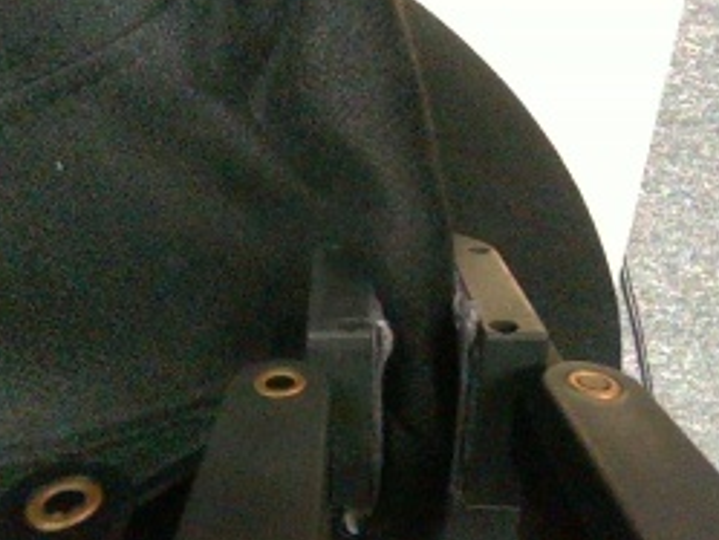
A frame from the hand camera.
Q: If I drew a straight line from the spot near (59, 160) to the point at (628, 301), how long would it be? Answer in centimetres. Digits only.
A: 88.2
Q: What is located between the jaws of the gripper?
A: Dark fabric-like material
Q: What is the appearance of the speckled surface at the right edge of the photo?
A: Grey and carpet-like
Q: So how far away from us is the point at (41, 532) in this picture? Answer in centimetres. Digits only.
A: 5.3
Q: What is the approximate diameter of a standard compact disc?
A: A standard compact disc is about 12 centimetres in diameter.
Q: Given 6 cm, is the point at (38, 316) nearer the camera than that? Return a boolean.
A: False
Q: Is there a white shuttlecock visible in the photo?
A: No, there is not.
